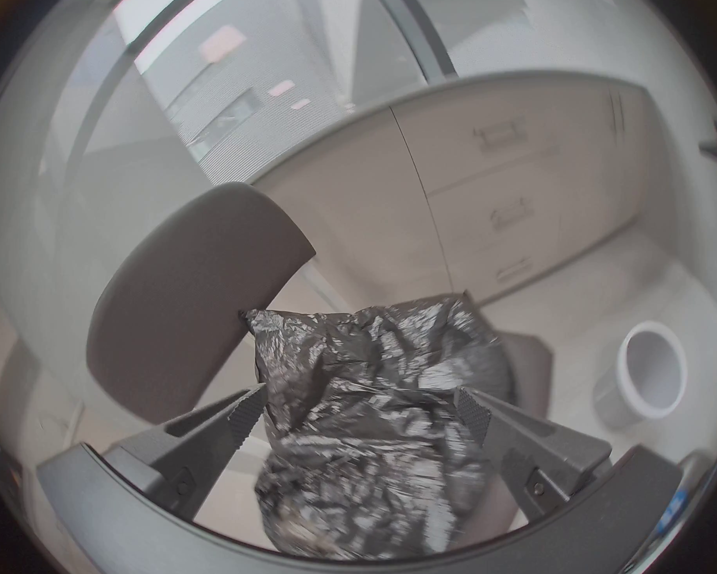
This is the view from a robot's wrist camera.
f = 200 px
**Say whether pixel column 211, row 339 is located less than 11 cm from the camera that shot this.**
no

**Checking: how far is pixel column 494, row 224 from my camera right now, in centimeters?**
49.1 cm

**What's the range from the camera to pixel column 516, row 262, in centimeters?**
58.2 cm

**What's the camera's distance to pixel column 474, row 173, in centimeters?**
40.7 cm

